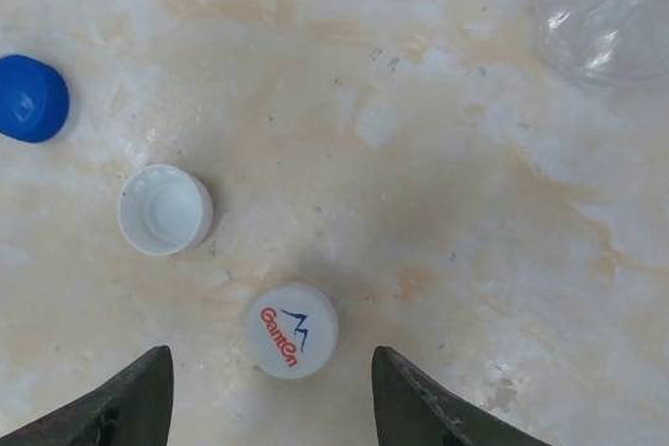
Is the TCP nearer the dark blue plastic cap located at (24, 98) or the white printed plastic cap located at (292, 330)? the white printed plastic cap
